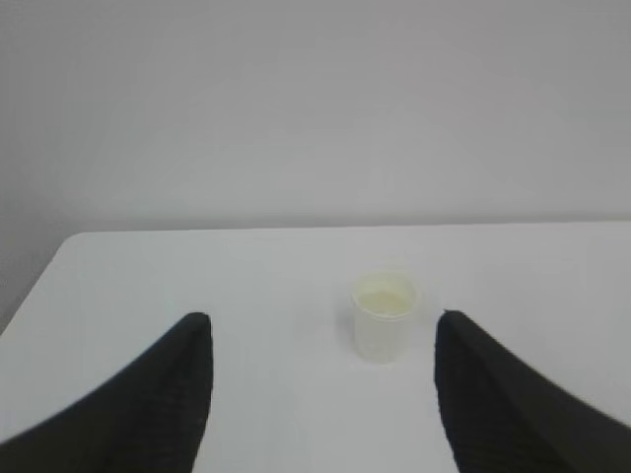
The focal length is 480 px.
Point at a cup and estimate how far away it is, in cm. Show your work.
Pixel: (385, 296)
Edges: (384, 273), (384, 363)
Span in pixels = 363 − 273 = 90 px
True span ≈ 10.0 cm
Distance from the camera = focal length × true span / span in pixels = 480 × 10.0 / 90 = 53.3 cm
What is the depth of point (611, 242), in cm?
73.1
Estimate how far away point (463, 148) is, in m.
0.71
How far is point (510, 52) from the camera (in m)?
0.62
